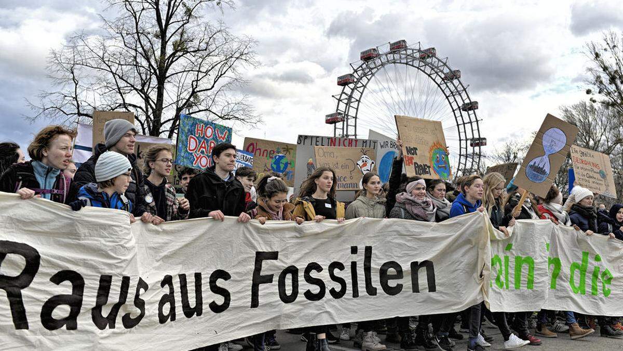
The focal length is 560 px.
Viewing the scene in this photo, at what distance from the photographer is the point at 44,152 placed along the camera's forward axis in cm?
358

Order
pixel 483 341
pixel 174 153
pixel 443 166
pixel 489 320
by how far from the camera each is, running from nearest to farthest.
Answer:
pixel 483 341, pixel 489 320, pixel 443 166, pixel 174 153

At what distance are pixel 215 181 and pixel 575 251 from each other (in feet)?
13.7

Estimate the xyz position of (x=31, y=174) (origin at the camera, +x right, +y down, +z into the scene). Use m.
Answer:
(-1.78, 0.00, 3.58)

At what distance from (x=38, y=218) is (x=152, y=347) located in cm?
111

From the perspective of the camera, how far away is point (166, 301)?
3.86 metres

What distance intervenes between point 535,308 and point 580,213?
1.60m

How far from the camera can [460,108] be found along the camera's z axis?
1489 inches

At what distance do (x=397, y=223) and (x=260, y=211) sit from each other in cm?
128

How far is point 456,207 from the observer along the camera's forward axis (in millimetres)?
5445

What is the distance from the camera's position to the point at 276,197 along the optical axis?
492cm

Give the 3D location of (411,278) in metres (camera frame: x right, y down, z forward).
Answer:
(0.92, 0.95, 5.14)

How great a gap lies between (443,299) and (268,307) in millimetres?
1717

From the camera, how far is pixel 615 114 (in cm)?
3259

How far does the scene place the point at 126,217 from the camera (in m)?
3.66

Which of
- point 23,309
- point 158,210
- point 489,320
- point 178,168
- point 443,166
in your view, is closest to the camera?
point 23,309

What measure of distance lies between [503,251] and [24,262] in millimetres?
4236

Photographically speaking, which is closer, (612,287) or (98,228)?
(98,228)

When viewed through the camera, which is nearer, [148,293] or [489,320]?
[148,293]

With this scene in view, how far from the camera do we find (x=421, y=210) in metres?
5.50

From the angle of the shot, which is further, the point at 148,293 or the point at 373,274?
the point at 373,274

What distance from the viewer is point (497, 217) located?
5.67 metres

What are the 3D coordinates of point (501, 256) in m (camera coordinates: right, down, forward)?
(1.86, 0.79, 5.50)
